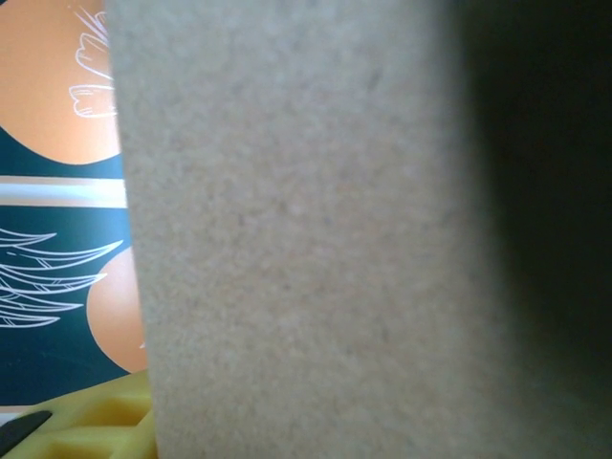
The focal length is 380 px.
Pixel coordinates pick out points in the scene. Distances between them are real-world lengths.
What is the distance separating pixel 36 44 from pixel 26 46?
0.037 ft

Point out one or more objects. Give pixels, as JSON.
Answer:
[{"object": "box", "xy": [316, 239]}]

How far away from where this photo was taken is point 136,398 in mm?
70

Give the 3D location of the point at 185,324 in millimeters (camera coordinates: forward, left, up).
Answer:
(54, 17, -13)

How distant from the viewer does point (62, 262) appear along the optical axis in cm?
49.0

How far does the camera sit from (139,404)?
6.9 centimetres

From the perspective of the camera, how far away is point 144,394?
0.070 m

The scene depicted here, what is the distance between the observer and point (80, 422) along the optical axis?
0.200ft

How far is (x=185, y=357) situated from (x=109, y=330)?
55.0 cm

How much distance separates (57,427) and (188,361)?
26 millimetres

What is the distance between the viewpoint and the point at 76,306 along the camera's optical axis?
1.662ft

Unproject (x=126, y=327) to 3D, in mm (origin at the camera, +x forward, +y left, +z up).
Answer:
(533, 252, -136)

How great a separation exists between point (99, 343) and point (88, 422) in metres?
0.545

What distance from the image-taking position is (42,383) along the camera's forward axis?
1.691 ft

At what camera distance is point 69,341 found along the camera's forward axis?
20.23 inches
